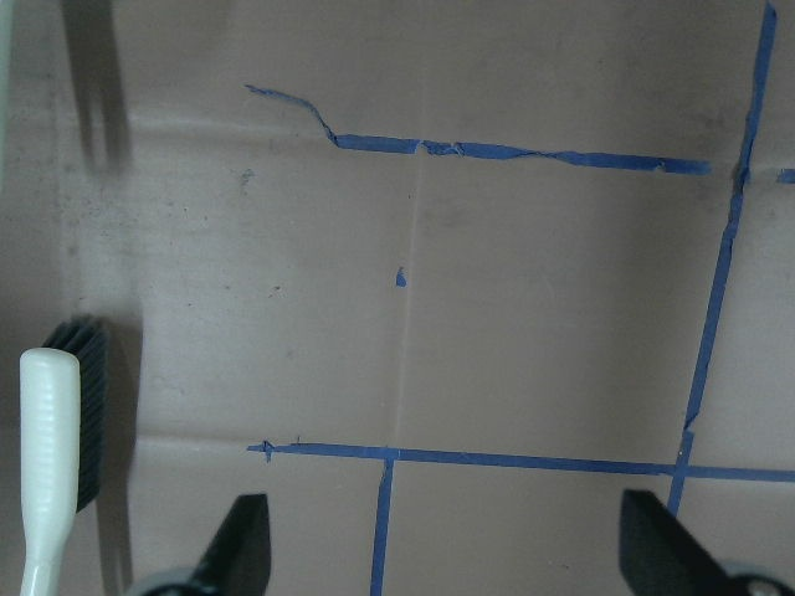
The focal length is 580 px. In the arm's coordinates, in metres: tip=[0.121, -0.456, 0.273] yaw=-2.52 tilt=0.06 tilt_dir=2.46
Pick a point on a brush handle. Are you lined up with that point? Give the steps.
Brush handle: pixel (47, 371)
Going straight down, the gripper lands at: (411, 313)
Gap right in the image ≈ -0.244 m
Gap up in the image ≈ -0.023 m
Image right, in the arm's axes = (cos(yaw), sin(yaw)) = (cos(-2.52), sin(-2.52)) = (-0.813, -0.582)
Image up, in the arm's axes = (-sin(yaw), cos(yaw)) = (0.582, -0.813)
Move = gap right × image right + gap up × image up = -0.244 × (-0.813, -0.582) + (-0.023) × (0.582, -0.813) = (0.185, 0.161) m
Target = tip + move = (0.121, -0.456) + (0.185, 0.161) = (0.306, -0.295) m
Length of the move = √(0.185² + 0.161²) = 0.245 m
Lined up (within 0.02 m)? 0.245 ≥ 0.02, so no
